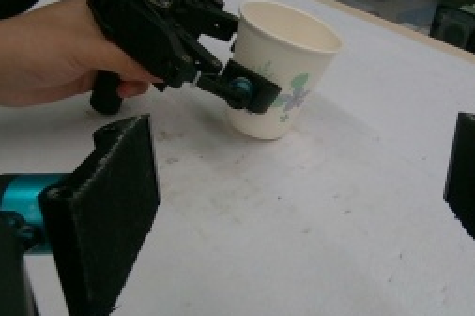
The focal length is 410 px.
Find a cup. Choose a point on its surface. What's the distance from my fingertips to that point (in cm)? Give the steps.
Where the fingertips would meet: pixel (302, 185), depth: about 11.2 cm
Cup: pixel (288, 44), depth: about 25.2 cm
Forward = object depth - fingertip depth = 25.2 - 11.2 = 14.0 cm
Right of the fingertips: about 0.2 cm
Down from the fingertips: about -7.9 cm
Distance = sqrt(forward^2 + right^2 + down^2) = sqrt(14.0^2 + 0.2^2 + (-7.9)^2) = 16.1 cm
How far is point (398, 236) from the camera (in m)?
0.245
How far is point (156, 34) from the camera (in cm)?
23.5
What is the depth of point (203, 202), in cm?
26.0
